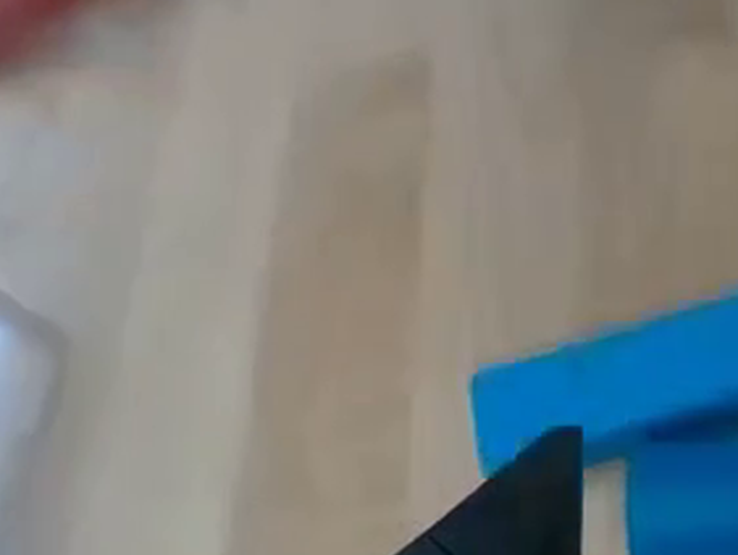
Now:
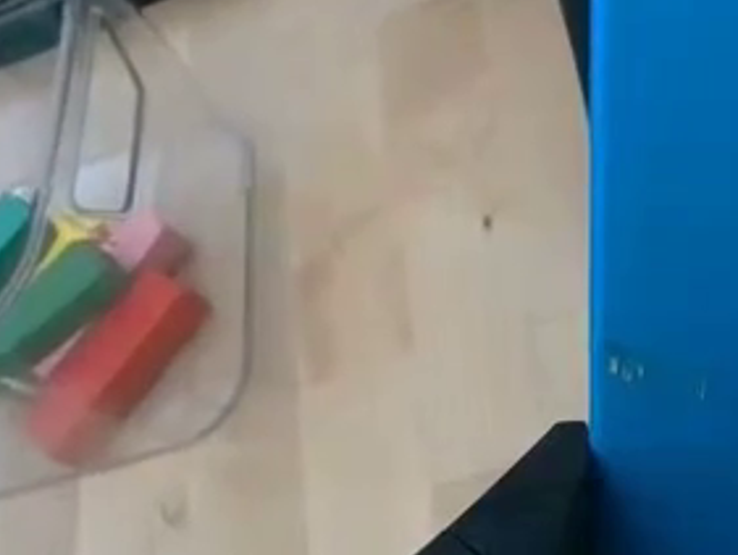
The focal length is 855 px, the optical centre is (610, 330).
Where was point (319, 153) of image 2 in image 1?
out of view
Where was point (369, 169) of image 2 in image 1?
out of view
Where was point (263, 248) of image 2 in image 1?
out of view
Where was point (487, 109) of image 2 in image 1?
out of view
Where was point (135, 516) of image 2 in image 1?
[29, 120]
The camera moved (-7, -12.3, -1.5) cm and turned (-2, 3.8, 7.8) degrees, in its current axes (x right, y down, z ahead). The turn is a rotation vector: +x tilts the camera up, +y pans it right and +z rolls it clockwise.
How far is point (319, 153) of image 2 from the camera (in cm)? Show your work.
Same point in image 1: out of view, so can't triangulate
Depth by eye: about 35.1 cm
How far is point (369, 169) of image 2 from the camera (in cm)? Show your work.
Same point in image 1: out of view, so can't triangulate
Depth by eye: about 34.1 cm
